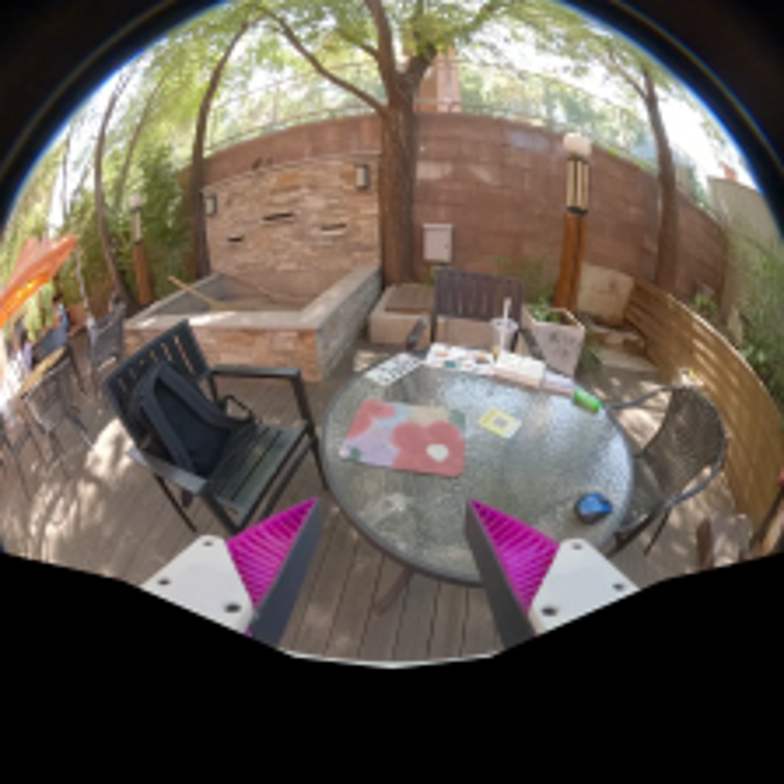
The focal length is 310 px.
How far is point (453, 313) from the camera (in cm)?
158.9
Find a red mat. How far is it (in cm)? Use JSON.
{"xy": [407, 442], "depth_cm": 65.9}
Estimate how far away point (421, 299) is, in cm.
287.2
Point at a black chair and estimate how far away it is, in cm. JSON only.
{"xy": [253, 470], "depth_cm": 97.4}
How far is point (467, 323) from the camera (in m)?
2.338
